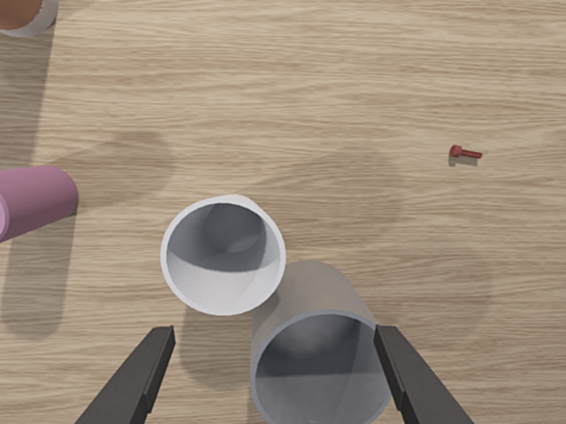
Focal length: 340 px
**Question:** How far ahead of the fingertips is the bolt located at x=459, y=152, measured along the gripper's pointing direction?
**Answer:** 6.5 in.

**Question:** In 3D, how far are the fingertips from the cup located at x=223, y=255?
**Answer:** 6.0 in.

**Question:** Which way is the cylinder located at x=34, y=199 from the gripper, left or right?
**Answer:** Left.

**Question:** Give the straight-line distance between the mug located at x=316, y=351 and the tool tip.
**Answer:** 7.7 in.

**Question:** How far do I need to slide sideways to line up with the bolt located at x=459, y=152?
**Answer:** Right: 5.5 in.

**Question:** Quick one: fingertip distance to the surface at x=14, y=286?
**Answer:** 10.0 in.

**Question:** How far ahead along the tool axis is the cylinder located at x=34, y=199 from the TCP?
**Answer:** 4.1 in.

